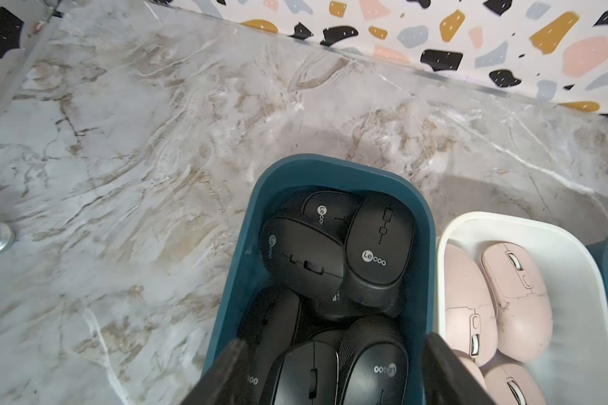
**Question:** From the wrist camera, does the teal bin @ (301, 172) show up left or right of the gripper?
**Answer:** Left.

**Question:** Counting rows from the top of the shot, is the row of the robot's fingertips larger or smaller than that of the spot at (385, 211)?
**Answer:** Larger.

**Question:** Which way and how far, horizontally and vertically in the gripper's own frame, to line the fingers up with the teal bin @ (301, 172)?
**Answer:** Left by 2.6 cm, down by 2.0 cm.

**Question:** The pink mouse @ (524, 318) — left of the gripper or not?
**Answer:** No.

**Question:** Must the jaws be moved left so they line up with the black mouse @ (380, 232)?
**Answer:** No.

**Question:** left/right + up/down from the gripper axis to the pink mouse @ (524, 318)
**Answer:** Right by 18.6 cm, down by 13.5 cm.

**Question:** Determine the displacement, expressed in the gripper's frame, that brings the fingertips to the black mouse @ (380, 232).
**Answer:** Right by 4.6 cm, down by 5.8 cm, forward by 14.9 cm.

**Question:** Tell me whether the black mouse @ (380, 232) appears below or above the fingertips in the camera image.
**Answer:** Above.

